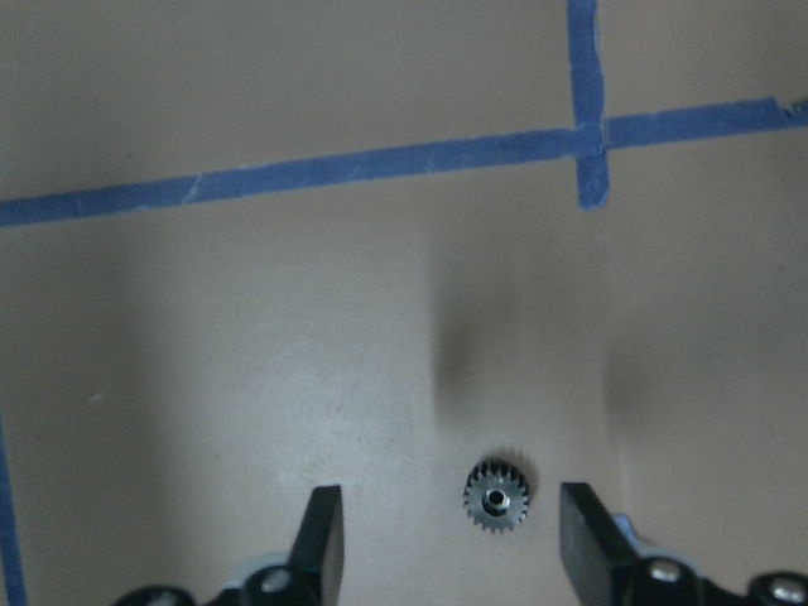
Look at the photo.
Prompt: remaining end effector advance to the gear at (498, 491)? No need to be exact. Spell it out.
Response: Four centimetres

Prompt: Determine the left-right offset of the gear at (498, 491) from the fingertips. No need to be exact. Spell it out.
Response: Right: two centimetres

